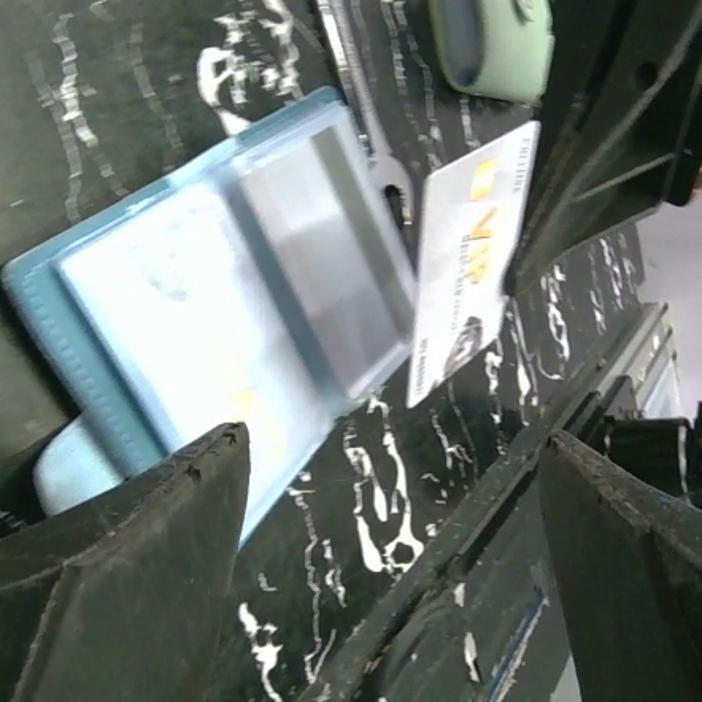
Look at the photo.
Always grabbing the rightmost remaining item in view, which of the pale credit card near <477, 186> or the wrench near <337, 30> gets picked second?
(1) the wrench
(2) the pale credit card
(1)
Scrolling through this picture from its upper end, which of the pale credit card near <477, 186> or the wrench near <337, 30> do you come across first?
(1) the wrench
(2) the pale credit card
(1)
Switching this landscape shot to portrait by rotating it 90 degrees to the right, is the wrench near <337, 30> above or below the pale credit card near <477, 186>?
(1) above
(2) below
(1)
